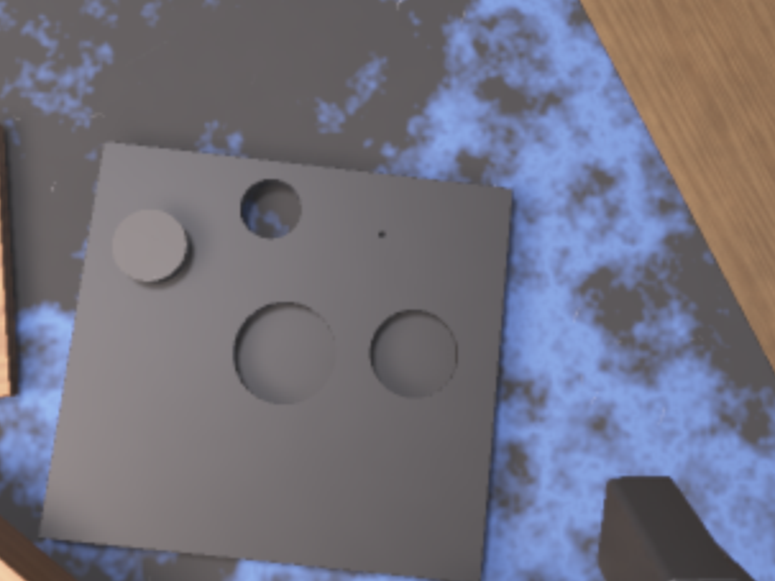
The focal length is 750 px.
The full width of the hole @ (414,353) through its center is 46 mm.
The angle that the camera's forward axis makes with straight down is 10°.
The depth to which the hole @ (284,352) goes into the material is 8 mm.
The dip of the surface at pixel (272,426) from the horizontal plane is 0°.
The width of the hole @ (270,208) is 33 mm.
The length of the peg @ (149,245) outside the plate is 9 mm.
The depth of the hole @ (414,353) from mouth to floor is 8 mm.
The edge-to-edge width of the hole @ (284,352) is 53 mm.
